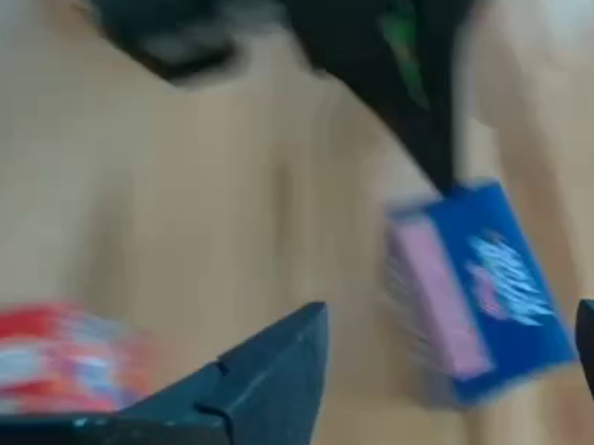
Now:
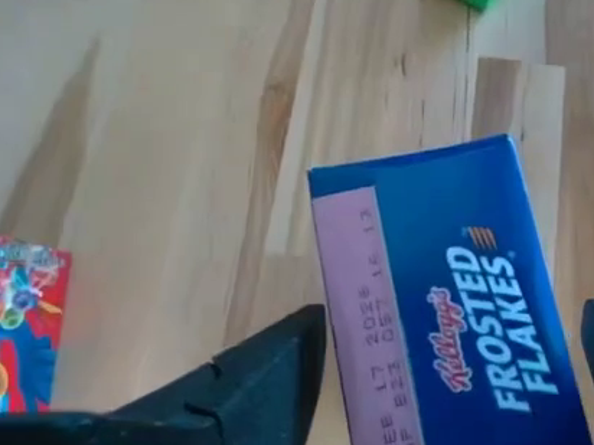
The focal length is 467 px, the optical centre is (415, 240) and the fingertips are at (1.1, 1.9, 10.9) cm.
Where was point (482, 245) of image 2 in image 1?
[499, 240]
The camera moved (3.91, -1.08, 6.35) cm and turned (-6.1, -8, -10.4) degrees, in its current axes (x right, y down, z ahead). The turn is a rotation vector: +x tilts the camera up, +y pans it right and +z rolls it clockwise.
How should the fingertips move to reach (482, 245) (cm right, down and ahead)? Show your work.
Match in image 1: (499, 240)
Lens distortion: small
With the camera's turn undone = (499, 240) rotated by (6.1, 8, 10.4) degrees = (572, 211)
Parallax in x = 572 - 482 = 90 px
Pixels from centre = 572 - 415 = 157 px
Depth = (focal length * move right - pixels from centre * move ahead) / parallax = (467 * 3.91 - 157 * 6.35) / 90 = (1825.97 - 996.95) / 90 = 829.02 / 90 = 9.2 cm
Right of the camera = (x - centre x) * depth / focal length = (482 - 415) * 9.2 / 467 = 1.3 cm
Down from the camera = (y - centre y) * depth / focal length = (245 - 240) * 9.2 / 467 = 0.1 cm
Offset = (right, down, depth) - fingertips = (1.3, 0.1, 9.2) - (1.1, 1.9, 10.9) = (0.2, -1.8, -1.7) cm
Between the fingers? no
